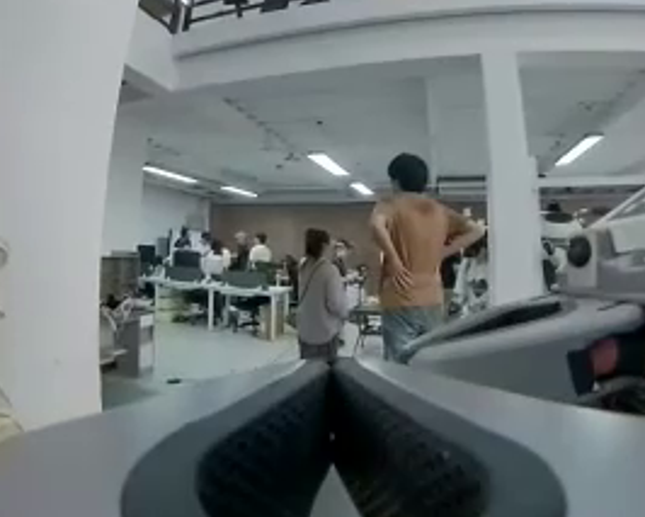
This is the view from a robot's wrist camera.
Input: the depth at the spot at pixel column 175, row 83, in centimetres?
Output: 246
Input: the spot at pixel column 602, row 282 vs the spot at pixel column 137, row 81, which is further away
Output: spot at pixel column 137, row 81
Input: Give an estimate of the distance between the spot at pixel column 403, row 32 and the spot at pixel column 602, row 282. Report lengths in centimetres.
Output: 232
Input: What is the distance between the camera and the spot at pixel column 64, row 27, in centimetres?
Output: 34
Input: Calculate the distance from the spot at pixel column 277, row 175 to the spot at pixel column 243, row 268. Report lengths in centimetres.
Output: 135
